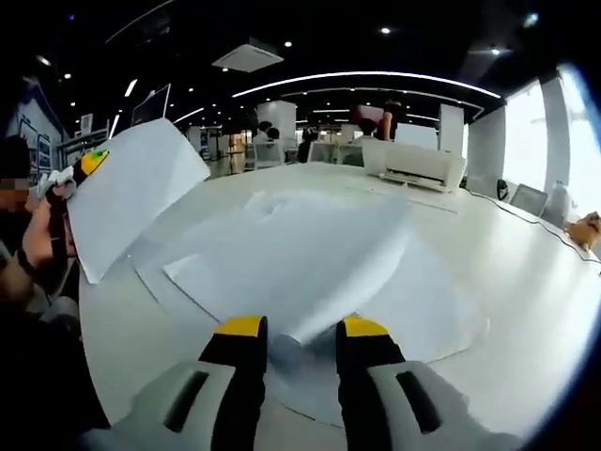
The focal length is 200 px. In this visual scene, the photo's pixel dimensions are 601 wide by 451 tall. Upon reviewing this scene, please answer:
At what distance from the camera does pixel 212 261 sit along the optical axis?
0.181 meters

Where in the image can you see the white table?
(526, 310)

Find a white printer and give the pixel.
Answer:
[413,164]

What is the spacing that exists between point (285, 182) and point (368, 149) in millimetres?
375

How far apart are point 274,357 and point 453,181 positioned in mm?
779

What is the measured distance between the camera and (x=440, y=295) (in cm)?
13.3

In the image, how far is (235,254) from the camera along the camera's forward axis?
0.196m

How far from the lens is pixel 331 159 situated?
2.767 metres

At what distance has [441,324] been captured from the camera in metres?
0.105

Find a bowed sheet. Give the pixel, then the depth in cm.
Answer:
(291,254), 20.0 cm

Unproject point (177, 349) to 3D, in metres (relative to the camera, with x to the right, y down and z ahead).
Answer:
(-0.077, 0.076, 0.088)

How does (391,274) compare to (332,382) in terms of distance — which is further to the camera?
(391,274)

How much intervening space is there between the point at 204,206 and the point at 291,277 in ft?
0.885

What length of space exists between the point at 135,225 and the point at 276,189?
351 millimetres

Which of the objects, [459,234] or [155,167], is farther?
[459,234]

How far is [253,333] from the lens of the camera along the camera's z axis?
0.274ft

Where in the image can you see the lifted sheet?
[136,193]

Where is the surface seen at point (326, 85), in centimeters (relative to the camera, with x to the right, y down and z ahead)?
(67.9, -386.1, 428.9)

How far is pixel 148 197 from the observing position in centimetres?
16.5

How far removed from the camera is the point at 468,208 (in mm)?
407
